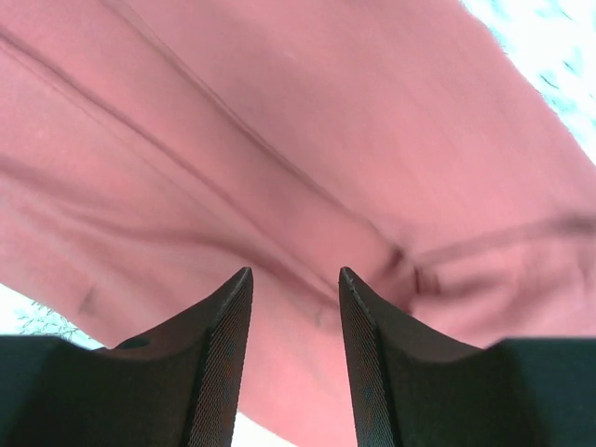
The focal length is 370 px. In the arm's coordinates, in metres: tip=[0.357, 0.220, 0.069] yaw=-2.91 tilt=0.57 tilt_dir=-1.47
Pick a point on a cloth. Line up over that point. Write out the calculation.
Cloth: at (189, 142)
Where the gripper would land: (287, 233)
Offset right in the picture: about -0.048 m
Offset up in the picture: about 0.049 m
Picture right, in the arm's axes = (cos(yaw), sin(yaw)) = (cos(-2.91), sin(-2.91)) = (-0.973, -0.230)
Picture up, in the arm's axes = (-sin(yaw), cos(yaw)) = (0.230, -0.973)
Move = offset right * picture right + offset up * picture up = -0.048 * (-0.973, -0.230) + 0.049 * (0.230, -0.973) = (0.058, -0.037) m
Target = tip + move = (0.357, 0.220) + (0.058, -0.037) = (0.415, 0.183) m
Length of the move = sqrt(0.058^2 + (-0.037)^2) = 0.069 m
Lined up to begin with (within 0.02 m)? 0.069 >= 0.02, so no
